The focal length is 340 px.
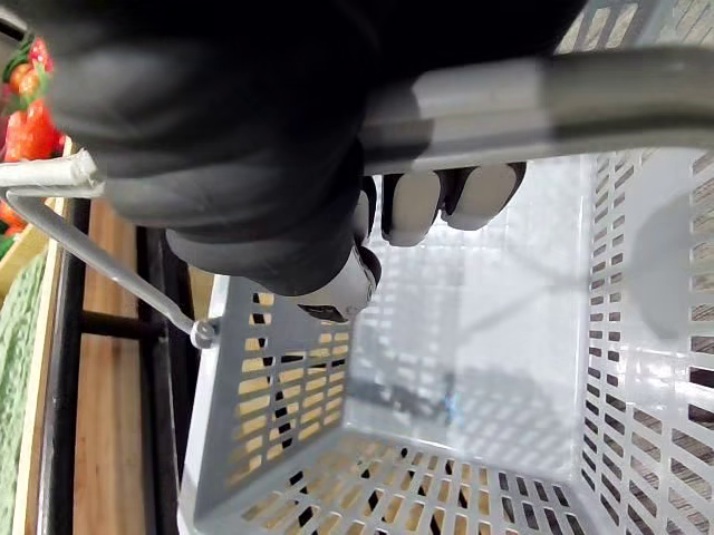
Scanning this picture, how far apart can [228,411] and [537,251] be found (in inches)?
11.18

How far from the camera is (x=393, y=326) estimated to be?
1.127ft

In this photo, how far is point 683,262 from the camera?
0.584 feet

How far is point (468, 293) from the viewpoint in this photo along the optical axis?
32.0cm

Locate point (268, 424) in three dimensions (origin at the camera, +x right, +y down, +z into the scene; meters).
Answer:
(-0.062, 0.112, 0.259)

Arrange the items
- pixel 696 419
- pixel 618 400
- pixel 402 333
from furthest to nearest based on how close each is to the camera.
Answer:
pixel 402 333 > pixel 618 400 > pixel 696 419

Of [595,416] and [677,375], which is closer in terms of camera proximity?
[677,375]

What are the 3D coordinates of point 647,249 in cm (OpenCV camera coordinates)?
(18.8, -1.9, 21.0)

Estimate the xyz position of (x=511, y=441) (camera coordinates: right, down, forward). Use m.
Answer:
(0.145, 0.145, 0.299)

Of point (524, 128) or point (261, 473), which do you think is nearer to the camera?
point (524, 128)

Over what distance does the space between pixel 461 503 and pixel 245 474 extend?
6.72 inches

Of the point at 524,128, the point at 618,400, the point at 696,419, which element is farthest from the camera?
the point at 618,400

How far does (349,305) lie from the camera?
0.333 ft

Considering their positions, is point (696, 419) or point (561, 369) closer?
point (696, 419)

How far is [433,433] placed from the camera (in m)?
0.324

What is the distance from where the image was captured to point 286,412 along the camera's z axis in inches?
11.24

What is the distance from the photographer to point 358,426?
34.6cm

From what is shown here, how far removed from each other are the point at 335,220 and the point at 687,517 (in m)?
0.220

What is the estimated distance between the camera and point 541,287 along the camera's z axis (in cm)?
29.8

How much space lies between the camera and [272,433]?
10.63 inches

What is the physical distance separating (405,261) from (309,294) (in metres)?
0.261

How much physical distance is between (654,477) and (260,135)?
10.38 inches

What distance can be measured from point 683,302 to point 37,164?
0.920 ft
